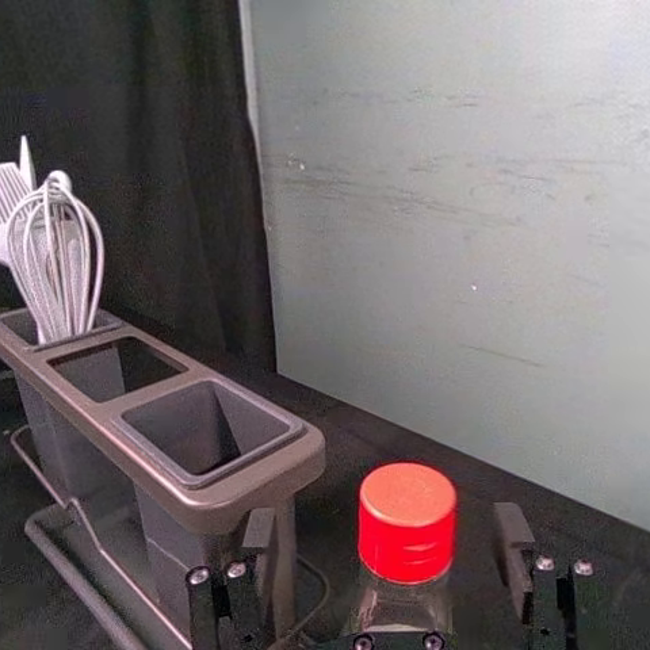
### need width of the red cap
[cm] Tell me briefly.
Looks like 2.8 centimeters.

